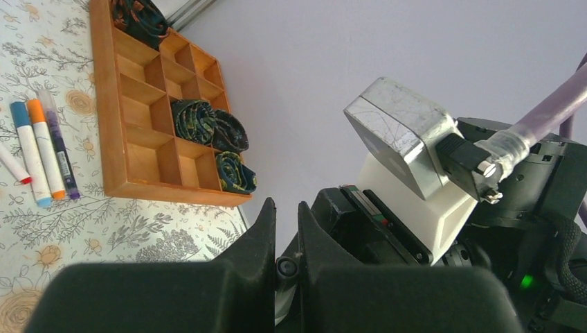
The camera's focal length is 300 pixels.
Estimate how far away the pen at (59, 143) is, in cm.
37.3
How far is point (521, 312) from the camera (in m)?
0.179
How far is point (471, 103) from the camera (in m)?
0.517
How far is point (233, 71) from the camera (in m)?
0.685
